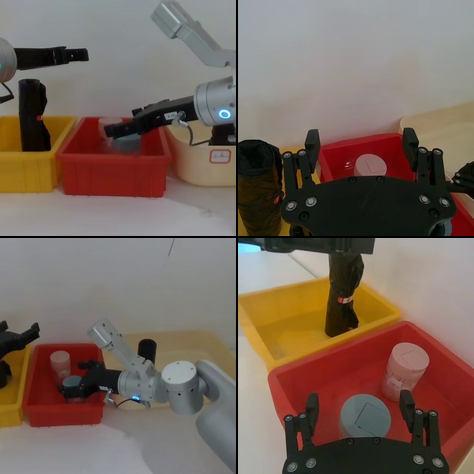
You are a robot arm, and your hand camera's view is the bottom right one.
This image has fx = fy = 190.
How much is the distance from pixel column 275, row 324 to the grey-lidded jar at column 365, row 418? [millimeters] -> 290 millimeters
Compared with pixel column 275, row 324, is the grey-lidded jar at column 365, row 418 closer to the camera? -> yes
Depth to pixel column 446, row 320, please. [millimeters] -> 306 millimeters
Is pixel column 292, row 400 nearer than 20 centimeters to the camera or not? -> no
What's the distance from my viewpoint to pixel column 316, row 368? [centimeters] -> 26.0 centimeters
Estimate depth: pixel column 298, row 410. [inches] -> 10.6 inches
